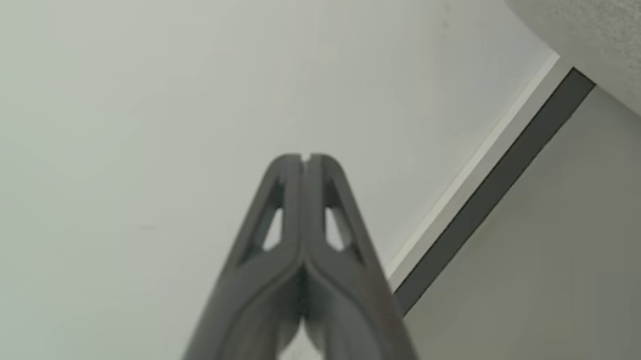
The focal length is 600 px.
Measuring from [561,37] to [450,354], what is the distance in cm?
49.1

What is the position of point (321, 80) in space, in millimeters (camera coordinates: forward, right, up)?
(622, -2, 106)

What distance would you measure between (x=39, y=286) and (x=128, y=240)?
12.5 centimetres

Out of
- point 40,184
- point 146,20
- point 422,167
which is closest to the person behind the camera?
point 146,20

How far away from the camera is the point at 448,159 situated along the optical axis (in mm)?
710

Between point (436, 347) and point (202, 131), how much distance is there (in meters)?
0.40

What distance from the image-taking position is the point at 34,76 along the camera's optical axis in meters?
0.56

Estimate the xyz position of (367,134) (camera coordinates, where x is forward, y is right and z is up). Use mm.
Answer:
(670, 51, 53)

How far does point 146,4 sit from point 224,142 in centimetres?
16.9

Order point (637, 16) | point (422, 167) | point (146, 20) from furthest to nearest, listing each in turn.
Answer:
1. point (422, 167)
2. point (146, 20)
3. point (637, 16)

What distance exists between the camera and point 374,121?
0.66 metres

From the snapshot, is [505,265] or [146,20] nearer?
[146,20]

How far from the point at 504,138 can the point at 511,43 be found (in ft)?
0.38

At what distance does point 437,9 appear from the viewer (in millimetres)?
600

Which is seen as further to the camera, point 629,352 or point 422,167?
point 422,167

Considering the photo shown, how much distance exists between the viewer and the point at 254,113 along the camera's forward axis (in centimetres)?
62.9

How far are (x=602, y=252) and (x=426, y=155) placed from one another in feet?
0.70

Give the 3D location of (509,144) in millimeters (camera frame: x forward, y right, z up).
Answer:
(699, 219, 43)

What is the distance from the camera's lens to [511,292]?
0.70 meters

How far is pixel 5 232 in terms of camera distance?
2.150ft

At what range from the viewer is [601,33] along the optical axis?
0.29 meters

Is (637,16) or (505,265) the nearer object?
(637,16)

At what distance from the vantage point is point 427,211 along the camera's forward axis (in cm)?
74.7
